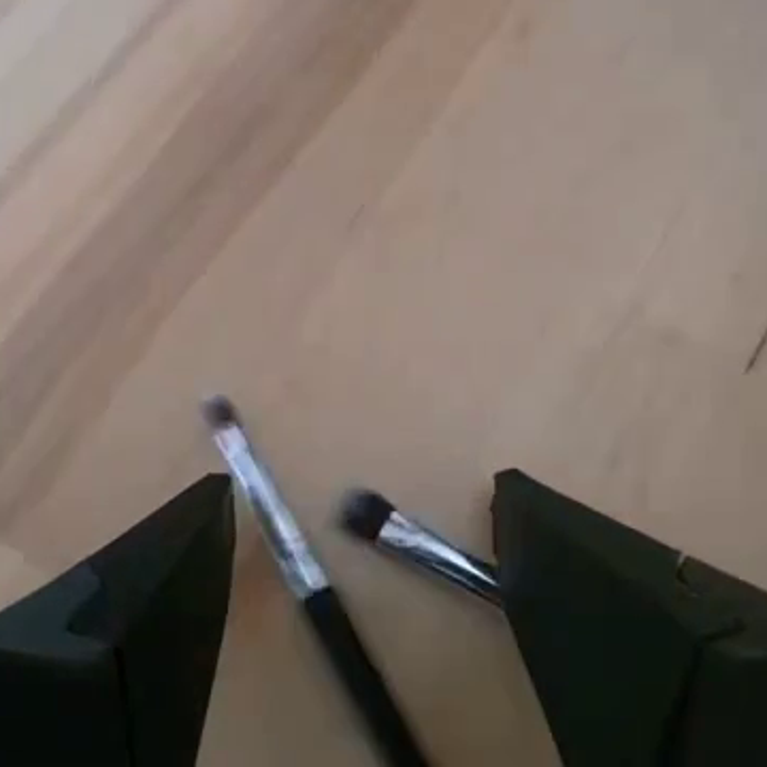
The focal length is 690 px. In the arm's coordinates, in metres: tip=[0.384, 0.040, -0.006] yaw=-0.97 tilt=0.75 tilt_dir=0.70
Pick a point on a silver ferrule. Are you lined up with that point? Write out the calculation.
Silver ferrule: at (265, 523)
Where the gripper would land if it went straight down: (365, 510)
Offset right in the image: about -0.016 m
Offset up in the image: about -0.001 m
Image right, in the arm's axes = (cos(yaw), sin(yaw)) = (cos(-0.97), sin(-0.97)) = (0.565, -0.825)
Image up, in the arm's axes = (-sin(yaw), cos(yaw)) = (0.825, 0.565)
Move = offset right * image right + offset up * image up = -0.016 * (0.565, -0.825) + (-0.001) * (0.825, 0.565) = (-0.010, 0.013) m
New position = tip + move = (0.384, 0.040) + (-0.010, 0.013) = (0.374, 0.053) m
Length of the move = sqrt((-0.010)^2 + 0.013^2) = 0.016 m
Lined up (within 0.02 m)? 0.016 < 0.02, so yes
